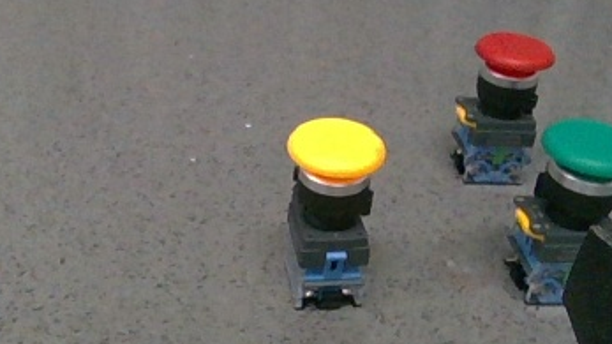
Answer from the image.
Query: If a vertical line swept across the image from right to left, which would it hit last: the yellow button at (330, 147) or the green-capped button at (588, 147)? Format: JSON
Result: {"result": "the yellow button"}
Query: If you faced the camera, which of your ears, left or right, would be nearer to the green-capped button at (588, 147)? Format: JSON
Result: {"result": "left"}
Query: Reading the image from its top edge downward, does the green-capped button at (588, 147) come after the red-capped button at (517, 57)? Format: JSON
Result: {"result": "yes"}
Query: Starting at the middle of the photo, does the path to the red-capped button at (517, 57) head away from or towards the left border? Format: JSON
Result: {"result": "away from"}
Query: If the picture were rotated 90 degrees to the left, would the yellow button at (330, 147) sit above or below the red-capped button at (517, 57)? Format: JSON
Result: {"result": "below"}
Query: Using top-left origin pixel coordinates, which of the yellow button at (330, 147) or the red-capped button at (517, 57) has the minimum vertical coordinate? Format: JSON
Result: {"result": "the red-capped button"}
